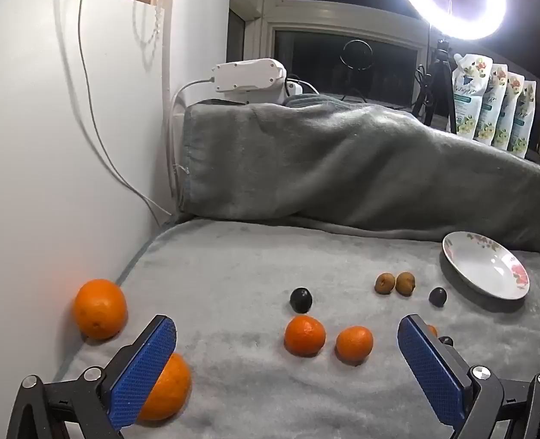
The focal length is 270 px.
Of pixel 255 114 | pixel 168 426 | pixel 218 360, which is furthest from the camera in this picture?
pixel 255 114

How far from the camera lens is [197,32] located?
0.43m

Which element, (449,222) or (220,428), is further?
(449,222)

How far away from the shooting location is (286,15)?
86.5cm

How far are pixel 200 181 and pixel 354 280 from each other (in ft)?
0.91

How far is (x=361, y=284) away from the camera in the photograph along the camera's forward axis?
1.067ft

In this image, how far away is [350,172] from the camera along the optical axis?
0.39 m

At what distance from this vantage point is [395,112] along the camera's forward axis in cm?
37.9

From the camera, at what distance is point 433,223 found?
41.4 cm

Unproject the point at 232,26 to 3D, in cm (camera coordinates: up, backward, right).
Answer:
(72.1, -78.5, -15.2)

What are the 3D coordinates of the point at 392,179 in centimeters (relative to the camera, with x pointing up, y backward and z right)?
(6.8, -39.2, 19.6)

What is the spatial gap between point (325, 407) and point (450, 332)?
183mm

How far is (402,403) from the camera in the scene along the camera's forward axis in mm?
174

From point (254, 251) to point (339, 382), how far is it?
0.740 ft

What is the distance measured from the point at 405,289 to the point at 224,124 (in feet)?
1.18

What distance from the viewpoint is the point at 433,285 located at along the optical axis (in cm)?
31.5

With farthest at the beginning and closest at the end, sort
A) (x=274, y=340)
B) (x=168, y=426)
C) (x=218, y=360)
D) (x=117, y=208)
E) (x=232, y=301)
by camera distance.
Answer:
1. (x=117, y=208)
2. (x=232, y=301)
3. (x=274, y=340)
4. (x=218, y=360)
5. (x=168, y=426)

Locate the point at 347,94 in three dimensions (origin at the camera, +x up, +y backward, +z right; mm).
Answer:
(574, -1076, 341)

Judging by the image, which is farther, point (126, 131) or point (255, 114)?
point (255, 114)

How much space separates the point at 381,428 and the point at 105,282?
31.3 centimetres

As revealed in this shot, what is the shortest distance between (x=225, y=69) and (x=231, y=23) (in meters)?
0.60

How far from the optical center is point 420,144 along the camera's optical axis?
0.35 m

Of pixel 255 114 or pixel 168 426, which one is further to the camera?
pixel 255 114
